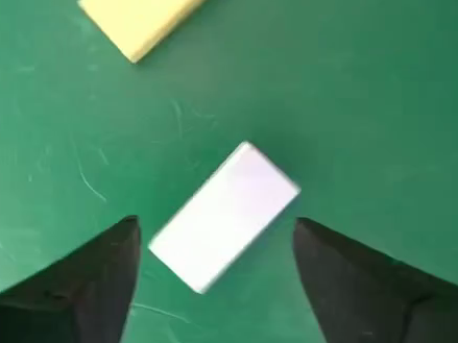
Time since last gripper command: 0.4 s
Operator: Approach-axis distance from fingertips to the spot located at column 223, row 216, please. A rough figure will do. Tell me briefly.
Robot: 1in.
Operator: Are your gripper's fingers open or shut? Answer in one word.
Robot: Open
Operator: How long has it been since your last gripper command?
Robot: 0.4 seconds
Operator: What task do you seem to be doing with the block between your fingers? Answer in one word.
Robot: Grasping
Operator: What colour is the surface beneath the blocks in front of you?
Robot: The surface is green.
